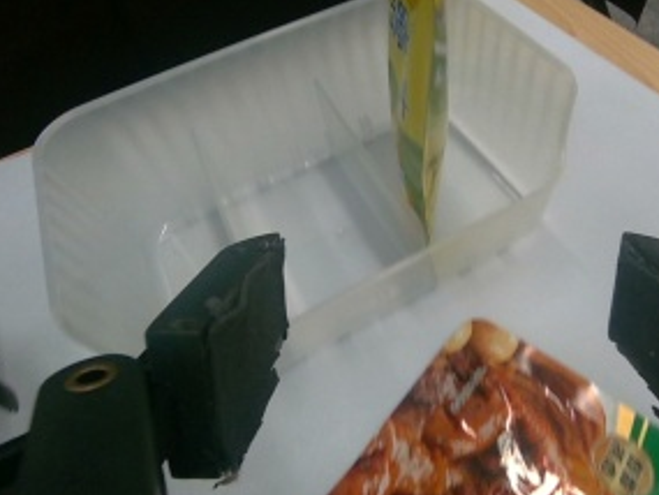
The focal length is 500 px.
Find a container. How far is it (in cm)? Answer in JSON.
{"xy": [234, 151], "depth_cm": 30.5}
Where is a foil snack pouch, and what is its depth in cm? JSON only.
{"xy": [426, 63], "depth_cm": 17.4}
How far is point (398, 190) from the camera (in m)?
0.32
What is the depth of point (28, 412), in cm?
25.6
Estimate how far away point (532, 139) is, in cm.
27.7
